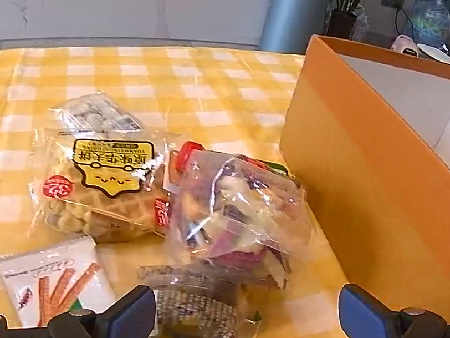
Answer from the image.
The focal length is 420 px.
- Across the image, toward the yellow label, which way does the orange cardboard box near (421, 170) need to go? Left or right?
- Left
- Hey, quick question: would the yellow label be too wide for the gripper if the fingers open to 0.09m?
- No
